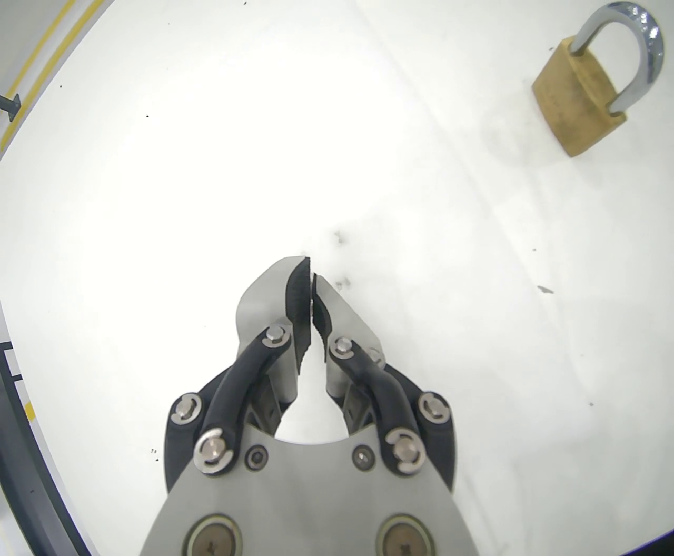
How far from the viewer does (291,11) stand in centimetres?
16.5

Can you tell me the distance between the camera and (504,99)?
0.130m

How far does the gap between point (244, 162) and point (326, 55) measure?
0.088 m

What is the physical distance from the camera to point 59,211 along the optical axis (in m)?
0.238

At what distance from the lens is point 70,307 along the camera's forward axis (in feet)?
0.759

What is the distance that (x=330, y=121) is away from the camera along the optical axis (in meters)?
0.157

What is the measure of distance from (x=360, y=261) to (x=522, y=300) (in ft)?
0.287

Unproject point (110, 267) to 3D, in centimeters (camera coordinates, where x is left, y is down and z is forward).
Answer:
(18.4, -1.2, 21.4)

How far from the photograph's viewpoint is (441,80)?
0.138m

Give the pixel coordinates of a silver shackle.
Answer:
(652,53)

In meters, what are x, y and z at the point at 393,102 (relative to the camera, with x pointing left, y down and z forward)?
(-0.044, -0.106, 0.146)

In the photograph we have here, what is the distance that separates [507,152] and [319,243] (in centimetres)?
11.5

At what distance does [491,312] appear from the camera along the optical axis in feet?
0.432

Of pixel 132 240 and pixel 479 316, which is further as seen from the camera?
pixel 132 240

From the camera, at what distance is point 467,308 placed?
0.135 metres

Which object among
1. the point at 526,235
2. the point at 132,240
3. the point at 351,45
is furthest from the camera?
the point at 132,240

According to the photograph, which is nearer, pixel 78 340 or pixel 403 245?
pixel 403 245

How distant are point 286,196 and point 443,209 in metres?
0.096
